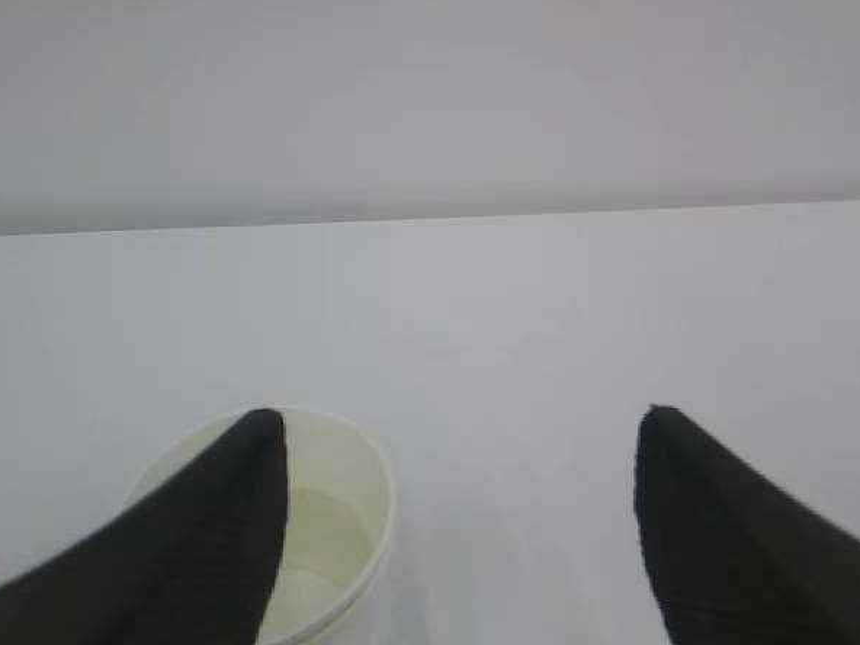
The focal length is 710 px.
- Across and up/down, how far is the cup @ (334, 522) from where the TCP is pointing?
- left: 1.5 inches and down: 3.0 inches
- Advance the TCP 2 inches along its approach direction: would it remain short of the cup @ (334, 522)?
- yes
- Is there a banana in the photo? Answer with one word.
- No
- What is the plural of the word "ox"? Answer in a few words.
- Oxen
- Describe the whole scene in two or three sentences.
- A pale, round, open container like a cup or bowl sits on a plain white surface, partly hidden behind a dark gripper finger. A second dark finger reaches in from the lower right. Behind the surface is a plain grey background.
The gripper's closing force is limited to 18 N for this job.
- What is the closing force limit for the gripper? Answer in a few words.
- 18 N
